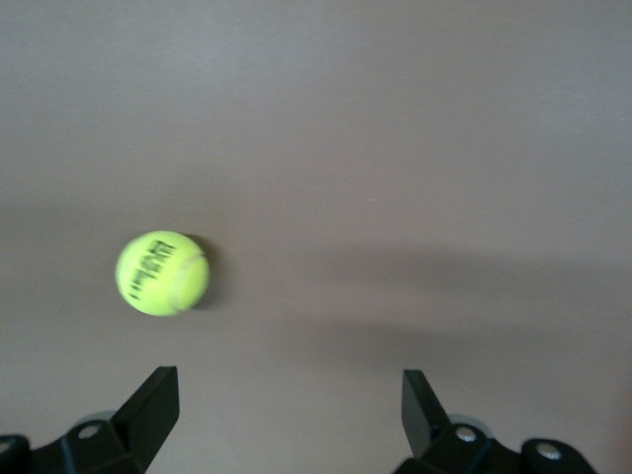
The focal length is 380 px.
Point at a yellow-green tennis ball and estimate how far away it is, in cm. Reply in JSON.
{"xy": [163, 266], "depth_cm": 27.7}
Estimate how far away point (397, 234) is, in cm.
31.9
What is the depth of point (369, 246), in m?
0.322
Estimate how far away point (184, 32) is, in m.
0.290
